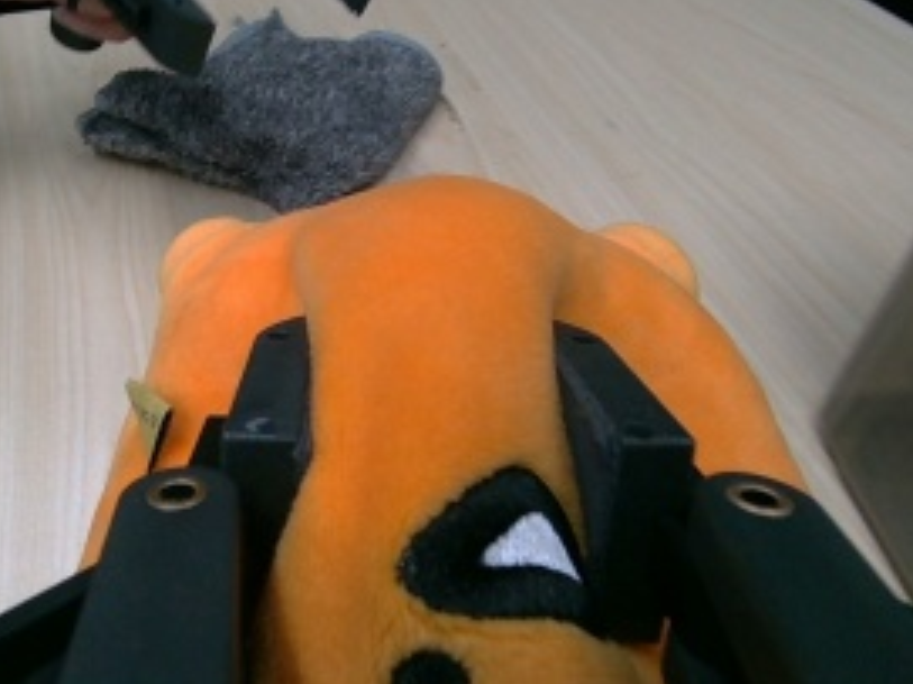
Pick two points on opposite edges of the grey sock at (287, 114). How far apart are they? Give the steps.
True size ≈ 14.9 cm
Opposite edges: (105, 85), (411, 134)
Size in the image = √((411 − 105)² + (134 − 85)²) = 310 px
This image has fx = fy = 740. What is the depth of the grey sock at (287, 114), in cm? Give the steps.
Distance = focal length × true size ÷ size in the image = 740 × 14.9 ÷ 310 = 35.6 cm
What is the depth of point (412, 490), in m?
0.070
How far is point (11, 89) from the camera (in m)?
0.417
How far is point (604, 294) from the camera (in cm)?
11.2
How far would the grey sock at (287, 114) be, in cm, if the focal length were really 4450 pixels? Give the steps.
Distance = focal length × true size ÷ size in the image = 4450 × 14.9 ÷ 310 = 213.9 cm
